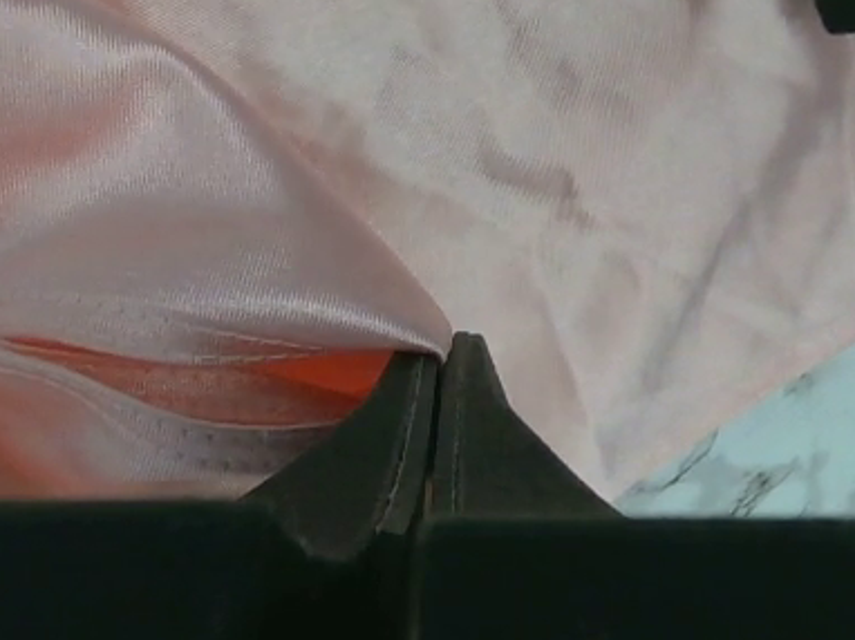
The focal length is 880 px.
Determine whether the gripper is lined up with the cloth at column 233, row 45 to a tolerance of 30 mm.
no
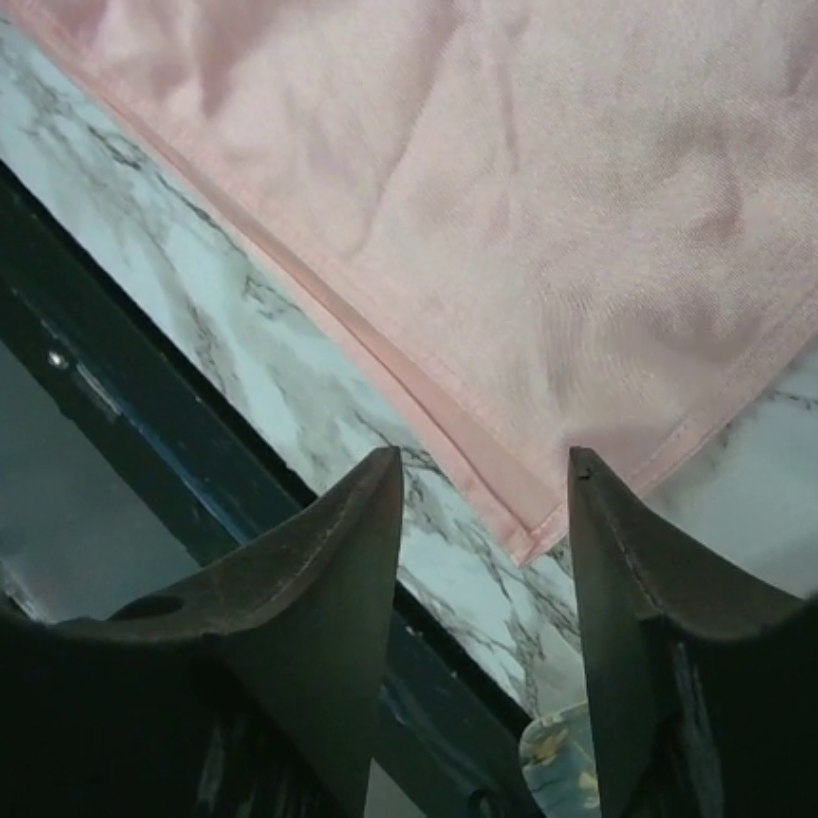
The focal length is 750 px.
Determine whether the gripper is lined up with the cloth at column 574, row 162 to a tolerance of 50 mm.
yes
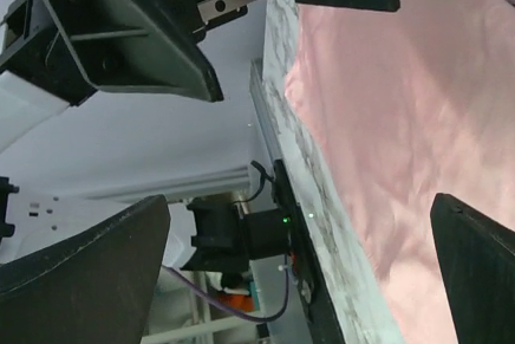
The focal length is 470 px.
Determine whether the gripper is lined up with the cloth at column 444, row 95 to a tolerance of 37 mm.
no
